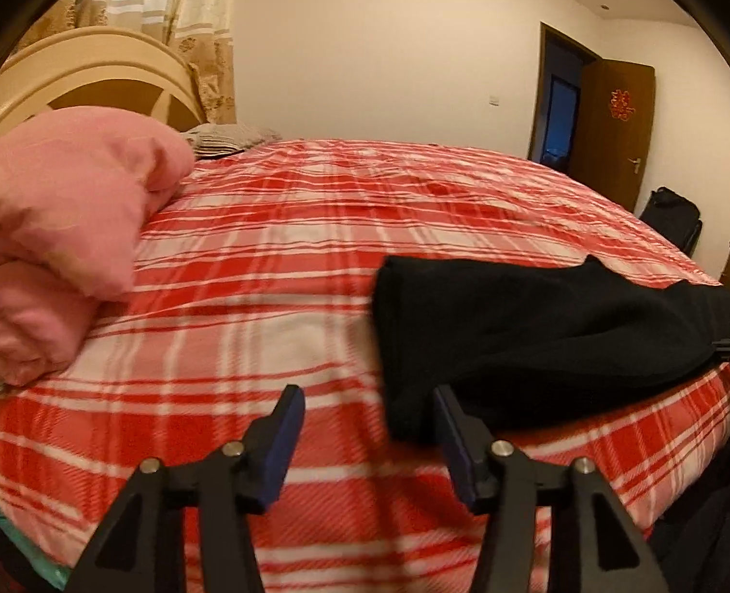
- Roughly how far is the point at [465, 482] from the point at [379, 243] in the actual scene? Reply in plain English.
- The vector from the point at [465, 482] to the point at [379, 243] has a length of 252 mm.
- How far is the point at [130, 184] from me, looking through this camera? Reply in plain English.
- The distance from the camera to the point at [130, 184] is 207 mm.
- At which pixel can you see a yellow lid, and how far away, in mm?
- I can't find the yellow lid in this picture.
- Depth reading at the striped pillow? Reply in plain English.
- From the lens, the striped pillow is about 839 mm away.
